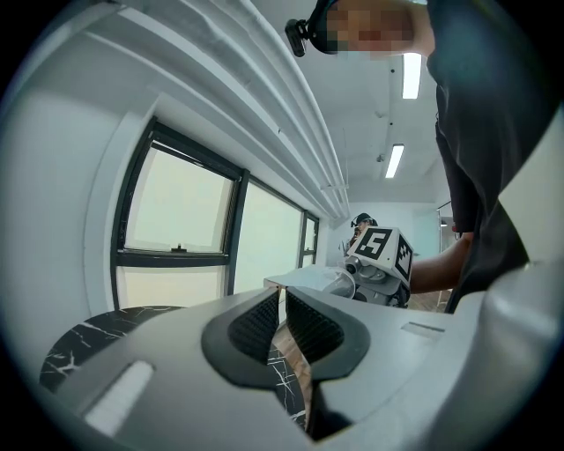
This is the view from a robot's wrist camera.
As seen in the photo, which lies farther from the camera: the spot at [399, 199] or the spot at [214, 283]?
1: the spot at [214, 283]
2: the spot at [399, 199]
2
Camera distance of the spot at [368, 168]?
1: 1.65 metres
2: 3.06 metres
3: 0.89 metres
2
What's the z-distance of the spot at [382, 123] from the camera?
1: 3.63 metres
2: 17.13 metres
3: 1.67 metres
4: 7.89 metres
3
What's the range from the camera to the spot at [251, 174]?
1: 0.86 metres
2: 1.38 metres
2
